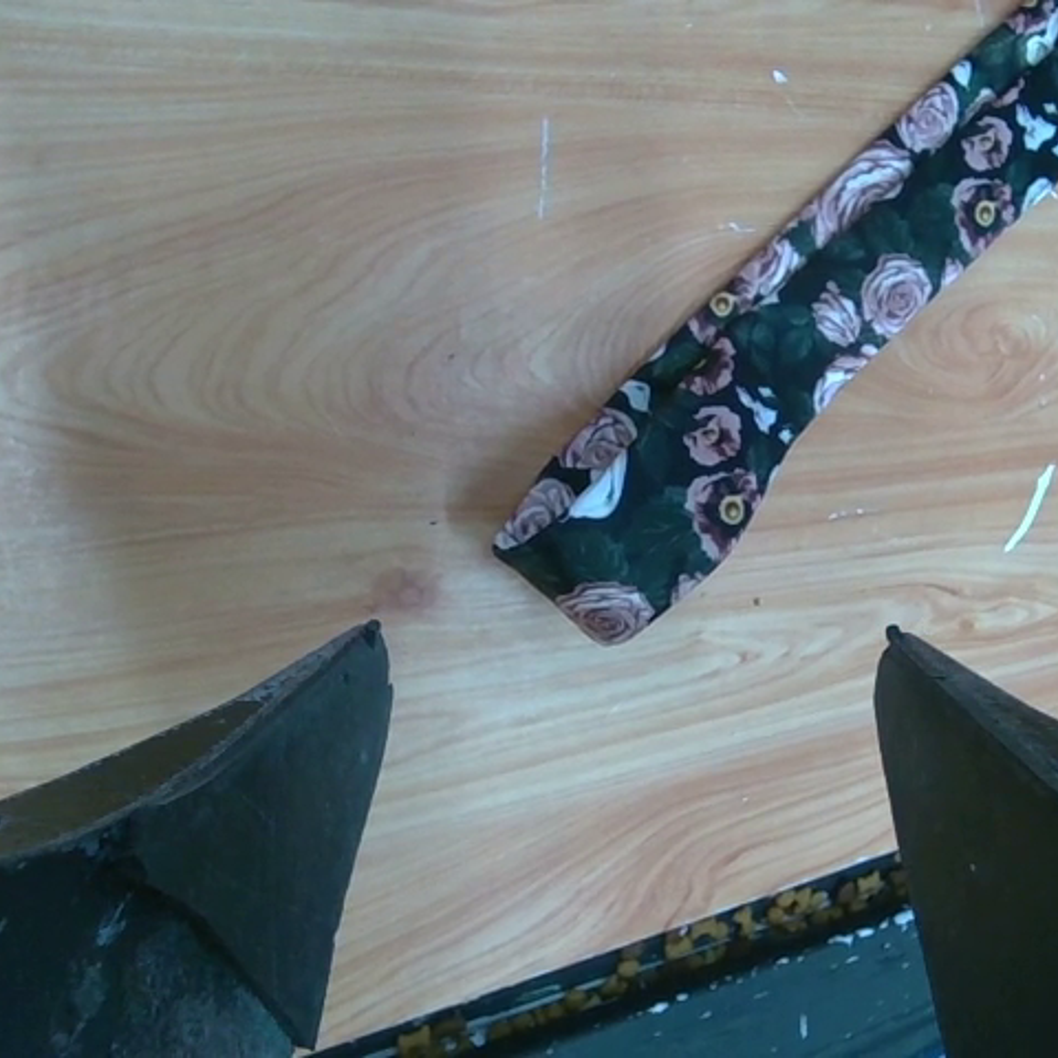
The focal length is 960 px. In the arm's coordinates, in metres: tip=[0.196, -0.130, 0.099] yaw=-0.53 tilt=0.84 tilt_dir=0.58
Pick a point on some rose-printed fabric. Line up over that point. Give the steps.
Rose-printed fabric: pixel (640, 505)
Where the gripper would land: (462, 554)
Offset right in the picture ≈ 0.038 m
Offset up in the picture ≈ 0.013 m
Picture right, in the arm's axes = (cos(yaw), sin(yaw)) = (cos(-0.53), sin(-0.53)) = (0.863, -0.506)
Picture up, in the arm's axes = (-sin(yaw), cos(yaw)) = (0.506, 0.863)
Move = offset right * picture right + offset up * picture up = 0.038 * (0.863, -0.506) + 0.013 * (0.506, 0.863) = (0.039, -0.008) m
Target = tip + move = (0.196, -0.130) + (0.039, -0.008) = (0.235, -0.138) m
Length of the move = sqrt(0.039^2 + (-0.008)^2) = 0.040 m
Lined up already (within 0.02 m)? 0.040 >= 0.02, so no
